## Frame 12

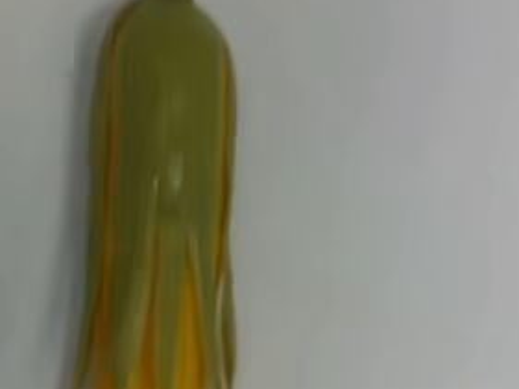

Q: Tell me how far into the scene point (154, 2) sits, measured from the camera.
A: around 39.8 cm
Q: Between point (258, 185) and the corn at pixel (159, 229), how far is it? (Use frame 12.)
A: around 6.0 cm
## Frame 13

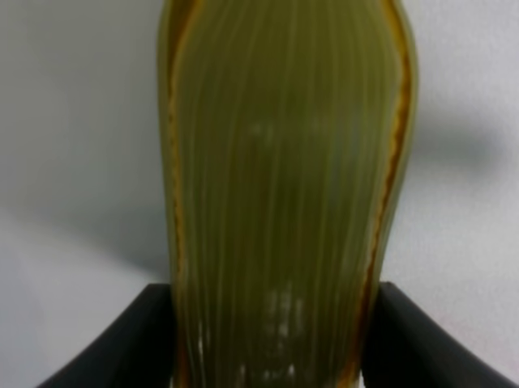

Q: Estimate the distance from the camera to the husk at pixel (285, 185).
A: around 8.4 cm
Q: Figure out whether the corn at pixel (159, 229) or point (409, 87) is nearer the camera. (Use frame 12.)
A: the corn at pixel (159, 229)
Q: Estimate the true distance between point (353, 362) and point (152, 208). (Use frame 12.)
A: around 9.6 cm
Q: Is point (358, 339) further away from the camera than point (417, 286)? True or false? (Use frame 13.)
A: false
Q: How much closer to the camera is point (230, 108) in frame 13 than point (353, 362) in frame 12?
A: 32.4 cm
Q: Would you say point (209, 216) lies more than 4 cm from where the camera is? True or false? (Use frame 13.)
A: true
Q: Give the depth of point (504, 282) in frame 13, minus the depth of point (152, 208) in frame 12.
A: -24.0 cm
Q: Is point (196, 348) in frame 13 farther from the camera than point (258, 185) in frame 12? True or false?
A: false
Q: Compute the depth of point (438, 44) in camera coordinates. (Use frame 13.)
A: around 10.6 cm
